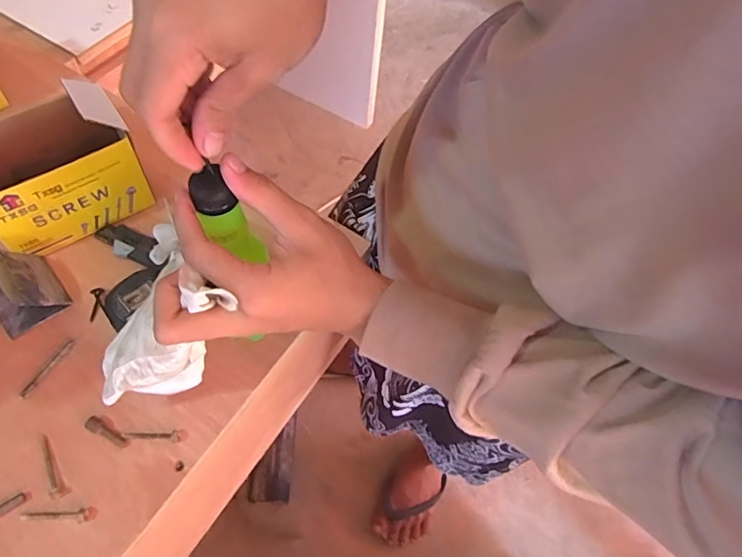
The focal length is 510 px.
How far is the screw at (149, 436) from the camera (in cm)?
41.9
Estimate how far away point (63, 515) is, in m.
0.387
